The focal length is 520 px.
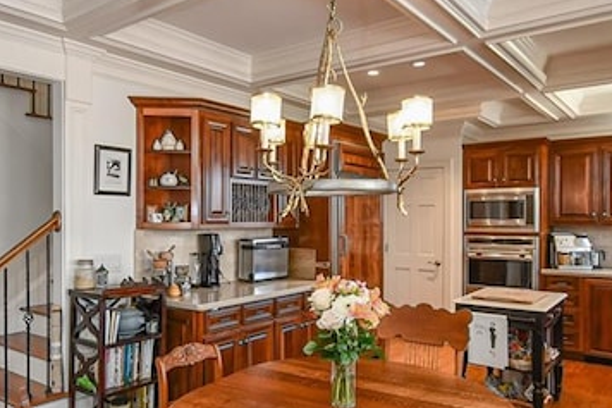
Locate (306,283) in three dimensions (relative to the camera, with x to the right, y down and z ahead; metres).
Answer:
(0.00, 0.68, 4.40)

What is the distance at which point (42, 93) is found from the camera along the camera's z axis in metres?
4.37

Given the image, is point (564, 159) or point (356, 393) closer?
point (356, 393)

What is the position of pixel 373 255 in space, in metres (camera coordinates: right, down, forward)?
(0.78, 0.60, 6.05)

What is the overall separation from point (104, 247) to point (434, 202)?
4062mm

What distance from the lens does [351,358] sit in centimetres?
178

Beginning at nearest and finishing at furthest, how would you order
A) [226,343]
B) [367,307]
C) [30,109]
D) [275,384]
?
1. [367,307]
2. [275,384]
3. [226,343]
4. [30,109]

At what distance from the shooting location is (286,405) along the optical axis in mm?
1886

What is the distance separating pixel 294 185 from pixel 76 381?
208 centimetres

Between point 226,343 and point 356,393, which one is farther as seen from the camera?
point 226,343

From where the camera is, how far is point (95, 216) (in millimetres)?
3490

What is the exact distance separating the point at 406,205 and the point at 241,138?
3.12 metres

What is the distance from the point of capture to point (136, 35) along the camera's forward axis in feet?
11.3

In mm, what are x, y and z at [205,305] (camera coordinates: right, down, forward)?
(-650, 655, 3294)

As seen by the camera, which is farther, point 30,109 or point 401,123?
point 30,109

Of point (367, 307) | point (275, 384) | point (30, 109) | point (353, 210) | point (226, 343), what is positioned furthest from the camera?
point (353, 210)

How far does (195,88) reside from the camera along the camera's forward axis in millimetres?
4179

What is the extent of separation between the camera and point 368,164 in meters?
5.99

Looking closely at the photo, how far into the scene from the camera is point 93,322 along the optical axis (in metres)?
3.06

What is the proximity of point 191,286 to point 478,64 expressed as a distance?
2815 millimetres

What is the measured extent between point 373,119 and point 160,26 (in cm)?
318

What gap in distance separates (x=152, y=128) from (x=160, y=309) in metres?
1.38

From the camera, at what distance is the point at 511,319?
11.8 ft
